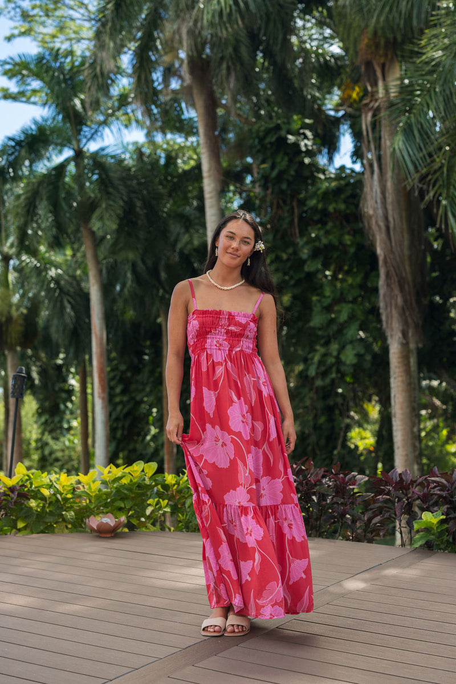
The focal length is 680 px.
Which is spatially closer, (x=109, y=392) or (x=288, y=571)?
(x=288, y=571)

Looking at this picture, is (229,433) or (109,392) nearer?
(229,433)

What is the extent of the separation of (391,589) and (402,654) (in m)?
0.83

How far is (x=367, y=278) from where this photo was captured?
10.5m

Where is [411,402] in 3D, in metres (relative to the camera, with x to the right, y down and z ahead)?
(2.28, 0.75, 8.47)

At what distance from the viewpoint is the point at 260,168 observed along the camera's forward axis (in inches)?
439

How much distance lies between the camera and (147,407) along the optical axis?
15.6 m

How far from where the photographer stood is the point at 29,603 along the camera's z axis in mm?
2979

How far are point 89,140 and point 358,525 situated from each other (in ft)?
32.2

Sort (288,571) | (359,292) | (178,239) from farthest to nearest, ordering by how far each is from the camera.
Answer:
(178,239) > (359,292) > (288,571)

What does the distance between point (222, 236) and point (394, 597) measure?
1.73 m

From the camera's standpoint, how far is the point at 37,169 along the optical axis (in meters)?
12.4

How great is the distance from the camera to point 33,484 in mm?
4988

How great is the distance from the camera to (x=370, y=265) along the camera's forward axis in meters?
10.6

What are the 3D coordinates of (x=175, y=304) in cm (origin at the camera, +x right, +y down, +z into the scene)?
(-22, -16, 284)

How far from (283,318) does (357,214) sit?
24.8ft

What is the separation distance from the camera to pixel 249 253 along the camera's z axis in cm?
286

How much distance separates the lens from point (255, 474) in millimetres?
2721

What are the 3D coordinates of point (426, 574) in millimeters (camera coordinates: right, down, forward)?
(980, 1144, 3375)

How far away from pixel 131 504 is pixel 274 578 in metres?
2.55

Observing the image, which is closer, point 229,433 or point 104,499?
point 229,433

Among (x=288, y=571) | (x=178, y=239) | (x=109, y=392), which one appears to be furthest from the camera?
(x=109, y=392)

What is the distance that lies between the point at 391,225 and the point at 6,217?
8289mm
